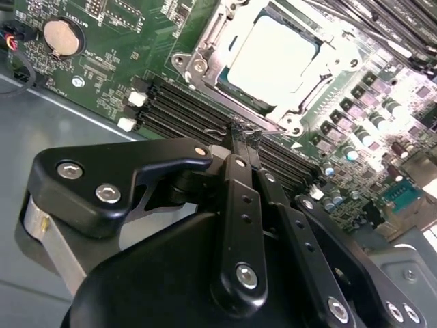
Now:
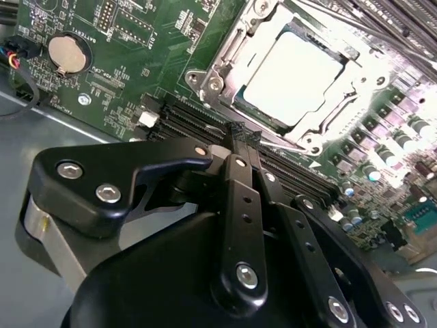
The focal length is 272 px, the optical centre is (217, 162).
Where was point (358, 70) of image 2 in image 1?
[332, 52]
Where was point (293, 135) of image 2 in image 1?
[274, 115]
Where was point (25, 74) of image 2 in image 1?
[22, 56]
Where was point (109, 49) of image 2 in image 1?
[100, 33]
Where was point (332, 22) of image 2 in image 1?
[306, 7]
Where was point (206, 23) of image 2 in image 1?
[190, 8]
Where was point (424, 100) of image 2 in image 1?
[395, 82]
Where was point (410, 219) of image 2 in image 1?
[389, 200]
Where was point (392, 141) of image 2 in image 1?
[368, 121]
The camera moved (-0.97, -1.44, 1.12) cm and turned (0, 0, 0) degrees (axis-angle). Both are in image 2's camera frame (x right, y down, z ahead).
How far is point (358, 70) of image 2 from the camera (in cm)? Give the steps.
In image 1: (332, 52)
Lens distortion: small
Corrected for the turn = (332, 52) rotated by (0, 0, 0) degrees = (332, 52)
Shift in x = 332 − 358 = -26 px
Pixels from centre = 332 − 217 = 115 px
Depth = (focal length × move right − pixels from centre × move ahead) / shift = (272 × (-0.97) − 115 × 1.12) / (-26) = (-263.84 − 128.8) / (-26) = -392.64 / (-26) = 15.1 cm
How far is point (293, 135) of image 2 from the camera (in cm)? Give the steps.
In image 1: (274, 115)
Lens distortion: small
Corrected for the turn = (274, 115) rotated by (0, 0, 0) degrees = (274, 115)
Shift in y = 115 − 135 = -20 px
Pixels from centre = 115 − 162 = -47 px
Depth = (focal length × move down − pixels from centre × move ahead) / shift = (272 × (-1.44) − (-47) × 1.12) / (-20) = (-391.68 − (-52.64)) / (-20) = -339.04 / (-20) = 17.0 cm
